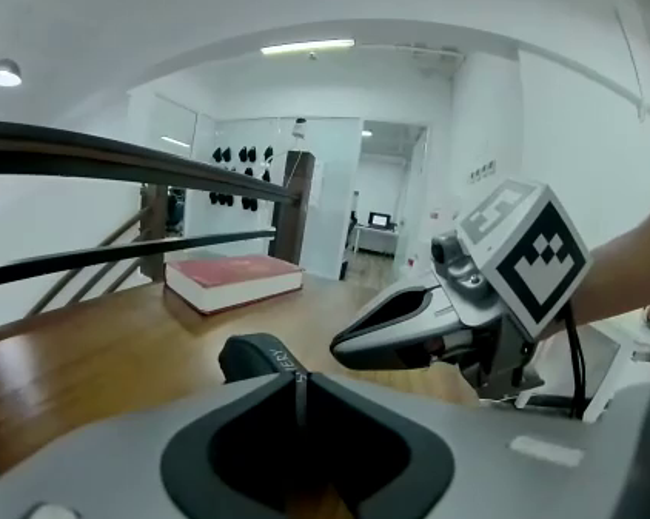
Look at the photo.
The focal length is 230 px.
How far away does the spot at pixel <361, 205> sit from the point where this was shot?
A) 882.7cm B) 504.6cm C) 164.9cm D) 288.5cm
B)
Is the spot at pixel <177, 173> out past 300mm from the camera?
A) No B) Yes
B)
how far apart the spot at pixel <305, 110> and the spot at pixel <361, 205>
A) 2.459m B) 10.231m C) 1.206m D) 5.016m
A)
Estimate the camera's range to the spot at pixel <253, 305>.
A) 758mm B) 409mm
B)
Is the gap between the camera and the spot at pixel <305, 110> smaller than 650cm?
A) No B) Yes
B)
